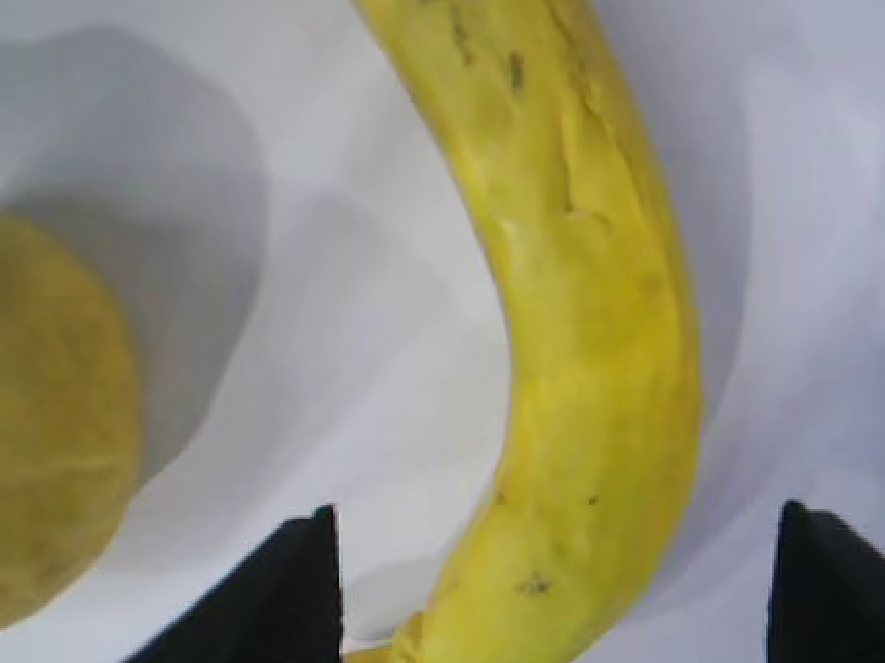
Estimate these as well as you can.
Q1. Please report the left/right offset of the banana located at (481, 17) from the gripper.
A1. left by 0.9 cm

Q2. Looking at this photo, what's the depth of the banana located at (481, 17)?
Options: 15.1 cm | 10.2 cm
A2. 15.1 cm

Q3. What's the image-vertical offset of the banana located at (481, 17) from the gripper's line in the wrist camera?
Options: up by 5.9 cm | down by 5.9 cm
A3. up by 5.9 cm

